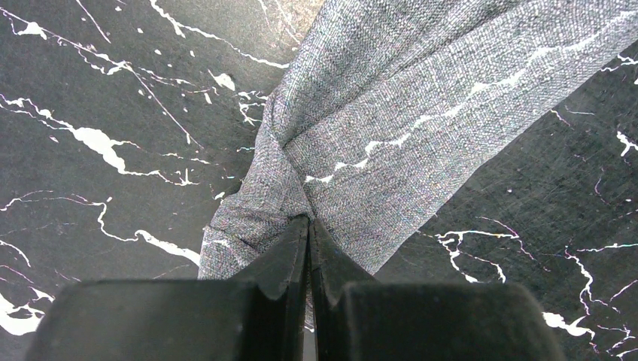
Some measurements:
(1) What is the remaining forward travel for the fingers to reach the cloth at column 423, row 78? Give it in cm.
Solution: ~2.5 centimetres
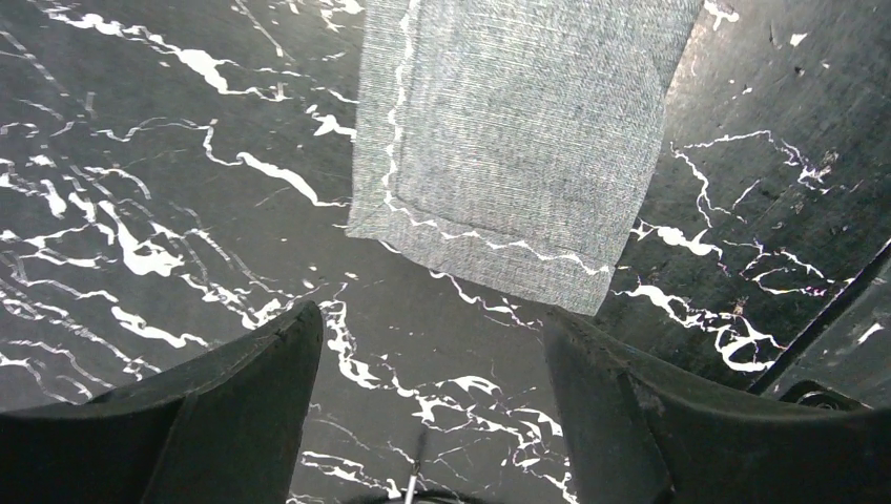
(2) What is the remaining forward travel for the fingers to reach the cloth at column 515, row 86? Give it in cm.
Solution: ~9.1 centimetres
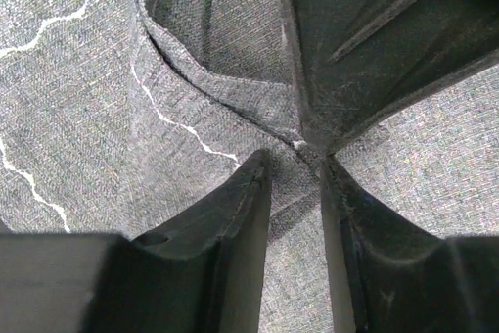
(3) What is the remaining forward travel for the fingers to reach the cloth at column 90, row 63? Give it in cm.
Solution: ~4.4 centimetres
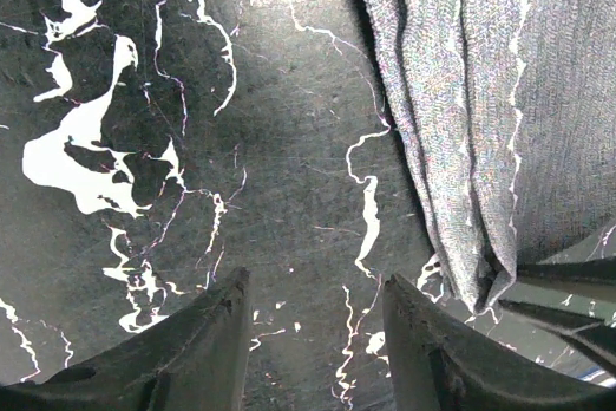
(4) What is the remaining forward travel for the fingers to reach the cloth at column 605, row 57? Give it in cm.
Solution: ~8.7 centimetres
